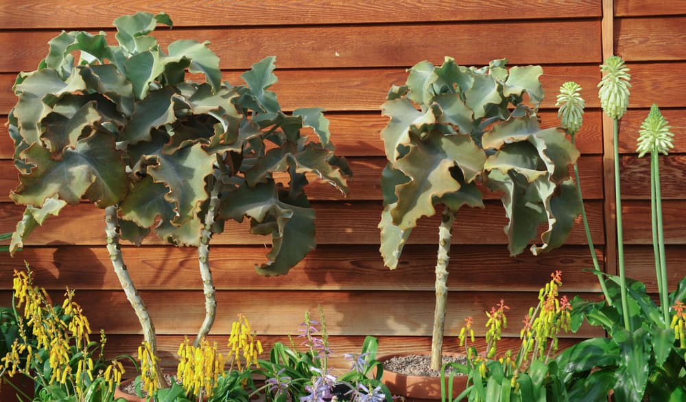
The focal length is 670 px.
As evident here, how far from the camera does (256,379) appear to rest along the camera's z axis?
10.0 feet

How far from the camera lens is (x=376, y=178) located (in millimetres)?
2975

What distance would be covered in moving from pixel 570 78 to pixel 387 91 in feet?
2.63

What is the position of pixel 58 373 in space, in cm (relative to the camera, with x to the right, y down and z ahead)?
(-99, 60, 233)

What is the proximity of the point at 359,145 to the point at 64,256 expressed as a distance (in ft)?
4.76

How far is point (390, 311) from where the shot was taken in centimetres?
302

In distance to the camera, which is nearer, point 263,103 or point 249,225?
point 263,103

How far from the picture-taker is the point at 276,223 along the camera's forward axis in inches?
98.0

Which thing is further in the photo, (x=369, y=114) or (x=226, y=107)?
(x=369, y=114)

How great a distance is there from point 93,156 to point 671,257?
2.40 m

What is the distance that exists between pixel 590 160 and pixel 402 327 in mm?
1108

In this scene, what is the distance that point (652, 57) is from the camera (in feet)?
9.50

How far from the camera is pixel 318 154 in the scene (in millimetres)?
2445

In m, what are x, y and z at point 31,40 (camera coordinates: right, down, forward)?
(-1.42, -0.73, 3.04)

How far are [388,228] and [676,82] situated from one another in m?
1.47

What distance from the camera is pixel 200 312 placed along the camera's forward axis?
3.07 m

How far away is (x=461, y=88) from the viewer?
8.02 feet

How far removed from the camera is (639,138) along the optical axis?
7.73 feet

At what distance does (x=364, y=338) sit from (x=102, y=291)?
1227mm

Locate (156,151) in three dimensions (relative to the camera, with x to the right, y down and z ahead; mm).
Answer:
(-626, -167, 2252)

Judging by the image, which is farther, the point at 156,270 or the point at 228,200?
the point at 156,270
